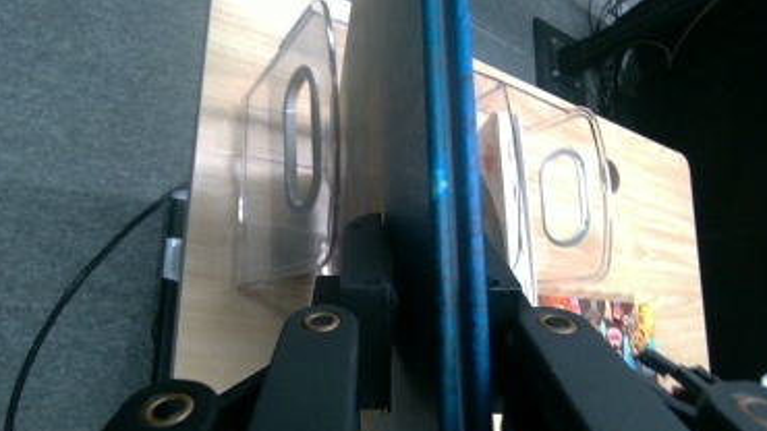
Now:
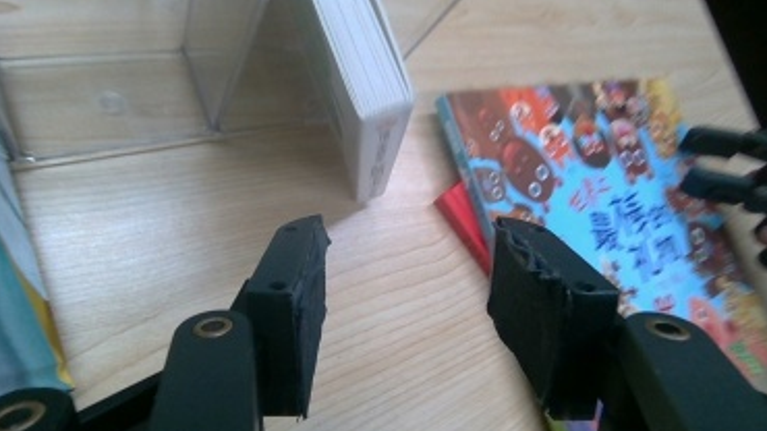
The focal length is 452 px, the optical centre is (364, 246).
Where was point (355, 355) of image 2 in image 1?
hidden
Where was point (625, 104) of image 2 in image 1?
[621, 318]
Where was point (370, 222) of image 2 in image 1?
hidden
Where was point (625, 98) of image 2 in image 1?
[622, 314]
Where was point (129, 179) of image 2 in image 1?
hidden
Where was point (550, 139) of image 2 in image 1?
hidden
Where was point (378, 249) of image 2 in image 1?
hidden
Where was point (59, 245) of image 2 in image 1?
hidden
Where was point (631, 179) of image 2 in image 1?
hidden
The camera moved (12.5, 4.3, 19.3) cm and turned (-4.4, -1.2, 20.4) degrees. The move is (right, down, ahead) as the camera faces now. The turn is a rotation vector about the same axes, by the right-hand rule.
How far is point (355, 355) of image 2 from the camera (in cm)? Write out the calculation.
In image 1: hidden, so can't triangulate
Depth by eye: about 22.6 cm
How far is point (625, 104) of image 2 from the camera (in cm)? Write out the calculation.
In image 1: (621, 318)
Lens distortion: small
With the camera's turn undone = (621, 318) rotated by (4.4, 1.2, -20.4) degrees = (636, 188)
Parallax in y = 188 - 104 = 84 px
Pixels from centre = 188 - 246 = -58 px
Depth = (focal length * move down - pixels from centre * move ahead) / parallax = (452 * 4.3 - (-58) * 19.3) / 84 = (1943.6 - (-1119.4)) / 84 = 3063 / 84 = 36.5 cm
